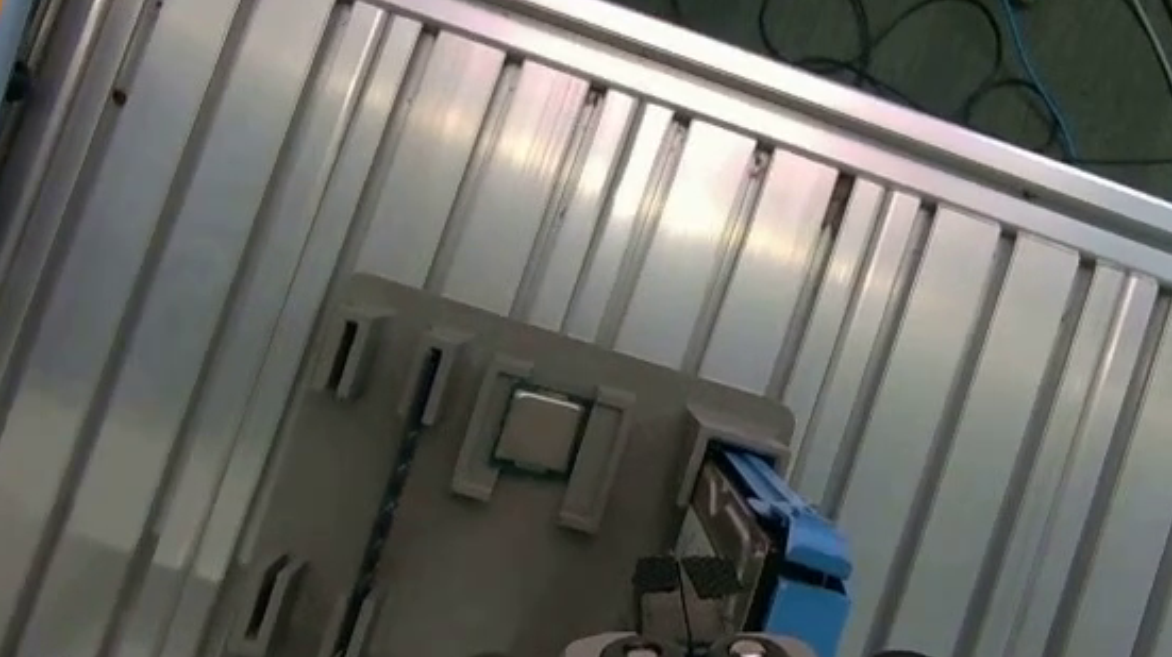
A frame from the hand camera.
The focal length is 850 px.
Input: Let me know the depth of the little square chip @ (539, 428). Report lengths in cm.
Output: about 35.7 cm
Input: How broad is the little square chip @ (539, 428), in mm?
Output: about 31 mm
